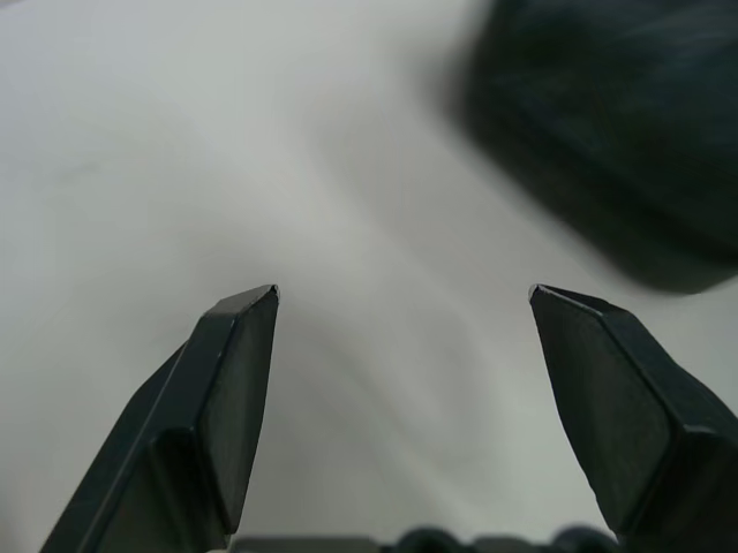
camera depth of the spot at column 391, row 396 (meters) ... 0.129
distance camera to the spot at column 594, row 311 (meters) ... 0.077
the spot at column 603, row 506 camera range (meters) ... 0.072
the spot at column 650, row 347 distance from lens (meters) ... 0.068
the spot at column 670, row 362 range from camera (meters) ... 0.066
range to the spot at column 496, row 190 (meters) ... 0.179
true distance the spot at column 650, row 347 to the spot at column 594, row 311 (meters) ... 0.011
